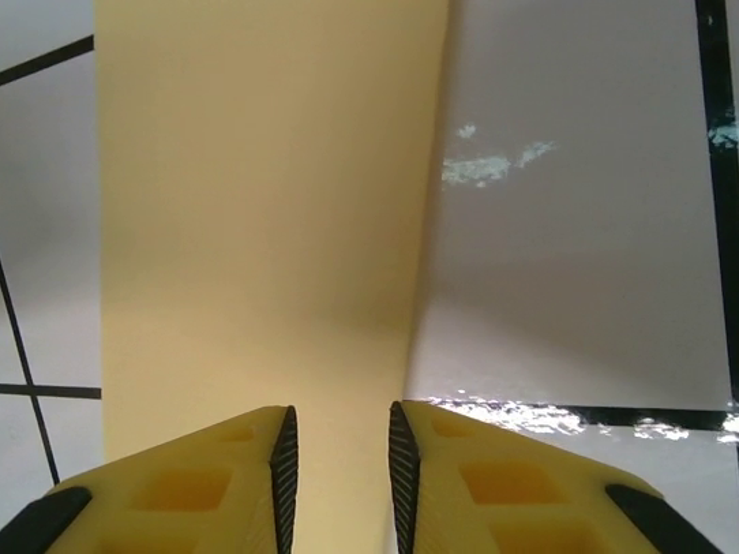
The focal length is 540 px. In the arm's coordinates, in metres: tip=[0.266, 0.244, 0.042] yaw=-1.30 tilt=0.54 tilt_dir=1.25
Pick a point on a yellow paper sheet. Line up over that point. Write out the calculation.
Yellow paper sheet: at (270, 41)
Spot straight below the gripper: (404, 363)
Error right in the picture ≈ -0.030 m
Error up in the picture ≈ 0.072 m
Picture right, in the arm's axes = (cos(yaw), sin(yaw)) = (cos(-1.30), sin(-1.30)) = (0.267, -0.964)
Picture up, in the arm's axes = (-sin(yaw), cos(yaw)) = (0.964, 0.267)
Move = error right · picture right + error up · picture up = -0.030 · (0.267, -0.964) + 0.072 · (0.964, 0.267) = (0.061, 0.048) m
Goal = tip + move = (0.266, 0.244) + (0.061, 0.048) = (0.327, 0.292) m
Distance to move = √(0.061² + 0.048²) = 0.078 m
Lined up already (within 0.02 m)? 0.078 ≥ 0.02, so no
